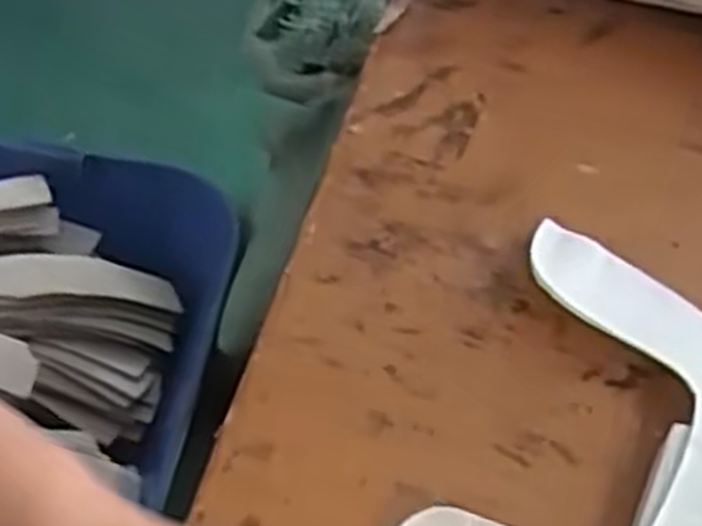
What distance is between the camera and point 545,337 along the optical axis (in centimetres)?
41.4

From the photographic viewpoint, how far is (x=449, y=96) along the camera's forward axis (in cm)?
49.9

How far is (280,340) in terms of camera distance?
407 mm

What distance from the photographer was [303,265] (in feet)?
1.417

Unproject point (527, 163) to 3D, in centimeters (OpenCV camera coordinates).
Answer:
(7.9, -4.4, 47.0)

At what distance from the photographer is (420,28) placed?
53.5 centimetres

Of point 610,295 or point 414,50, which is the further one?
point 414,50

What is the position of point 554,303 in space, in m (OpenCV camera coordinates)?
(0.082, 0.017, 0.417)

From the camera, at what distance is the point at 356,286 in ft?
1.400

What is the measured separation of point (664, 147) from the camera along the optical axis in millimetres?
481

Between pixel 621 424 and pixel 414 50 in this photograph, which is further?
pixel 414 50

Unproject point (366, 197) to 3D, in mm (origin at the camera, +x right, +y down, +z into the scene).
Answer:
(6, -29, 462)

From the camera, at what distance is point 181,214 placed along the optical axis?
47.25 inches

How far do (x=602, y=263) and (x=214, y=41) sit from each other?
1014 mm

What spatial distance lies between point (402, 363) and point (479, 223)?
0.081 meters

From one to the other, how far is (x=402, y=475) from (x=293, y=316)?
0.272 feet

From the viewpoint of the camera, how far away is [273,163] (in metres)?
1.290

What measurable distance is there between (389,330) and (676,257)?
0.131 m

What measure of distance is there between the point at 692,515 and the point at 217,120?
106.9 cm

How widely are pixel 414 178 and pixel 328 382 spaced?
116mm
